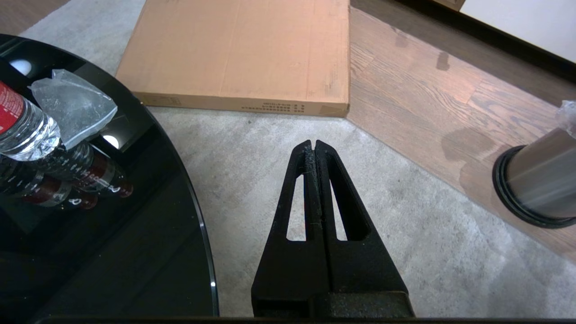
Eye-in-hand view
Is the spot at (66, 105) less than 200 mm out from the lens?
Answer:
Nope
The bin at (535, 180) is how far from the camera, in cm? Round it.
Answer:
The camera is 69 cm from the bin at (535, 180).
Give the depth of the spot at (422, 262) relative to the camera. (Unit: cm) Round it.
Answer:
Depth: 71 cm.
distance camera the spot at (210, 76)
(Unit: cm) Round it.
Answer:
It's 87 cm away.
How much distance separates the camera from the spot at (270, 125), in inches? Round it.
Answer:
It's 35 in away.
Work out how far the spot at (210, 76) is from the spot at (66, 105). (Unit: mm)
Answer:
Just about 536 mm.
